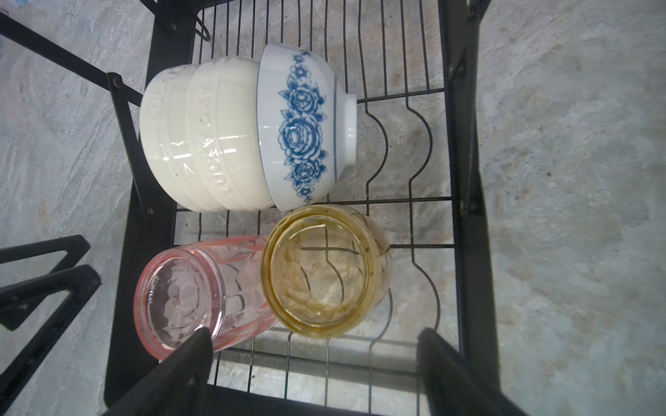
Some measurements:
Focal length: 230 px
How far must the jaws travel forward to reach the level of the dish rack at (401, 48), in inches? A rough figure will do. 9
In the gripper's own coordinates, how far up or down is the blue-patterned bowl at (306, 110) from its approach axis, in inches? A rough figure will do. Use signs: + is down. -3
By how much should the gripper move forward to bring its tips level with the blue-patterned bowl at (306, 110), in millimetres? 83
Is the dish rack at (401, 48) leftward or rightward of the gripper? right
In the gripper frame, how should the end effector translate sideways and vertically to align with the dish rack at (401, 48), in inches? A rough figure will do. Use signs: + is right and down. [4, -5]
